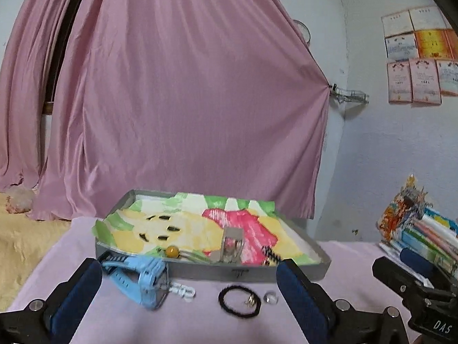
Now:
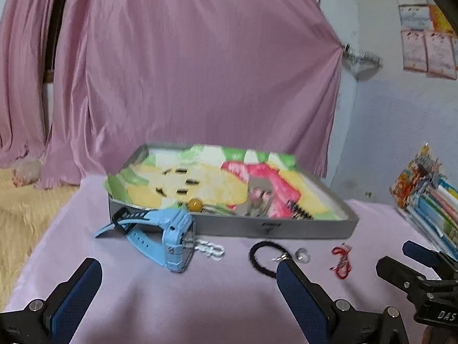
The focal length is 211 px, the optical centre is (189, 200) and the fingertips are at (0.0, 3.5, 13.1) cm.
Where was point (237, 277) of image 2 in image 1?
[207, 315]
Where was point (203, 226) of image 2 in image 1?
[176, 271]
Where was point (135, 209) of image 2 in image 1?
[117, 253]
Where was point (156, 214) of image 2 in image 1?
[135, 260]
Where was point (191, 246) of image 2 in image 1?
[165, 288]
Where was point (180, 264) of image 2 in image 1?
[154, 303]
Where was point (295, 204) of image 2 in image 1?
[269, 250]
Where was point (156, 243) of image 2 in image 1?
[135, 283]
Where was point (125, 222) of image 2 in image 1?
[108, 264]
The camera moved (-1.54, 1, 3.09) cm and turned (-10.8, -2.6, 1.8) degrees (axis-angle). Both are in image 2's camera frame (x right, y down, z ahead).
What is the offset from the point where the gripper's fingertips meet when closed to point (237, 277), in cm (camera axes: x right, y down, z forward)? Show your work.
In image 1: (207, 315)
Lens distortion: too large to triangulate
Depth by eye ~ 18.8 cm
Right of the camera ~ 4.6 cm
Down from the camera ~ 7.3 cm
Offset = (right, down, depth) - fingertips = (4.6, 7.3, 18.8) - (0.0, 3.5, 13.1) = (4.6, 3.8, 5.7) cm
Between the fingers? no
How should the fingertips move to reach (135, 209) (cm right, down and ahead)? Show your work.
In image 1: (117, 253)
Lens distortion: small
Without the rotation = (117, 253) rotated by (10.8, 2.6, -1.8) degrees = (130, 214)
Shift in x = 130 - 135 = -5 px, too small to triangulate
Depth by eye ~ 20.7 cm
Right of the camera = (x - centre x) * depth / focal length = (135 - 189) * 20.7 / 211 = -5.3 cm
Down from the camera = (y - centre y) * depth / focal length = (209 - 200) * 20.7 / 211 = 0.9 cm
Offset = (right, down, depth) - fingertips = (-5.3, 0.9, 20.7) - (0.0, 3.5, 13.1) = (-5.3, -2.6, 7.6) cm
Between the fingers? no
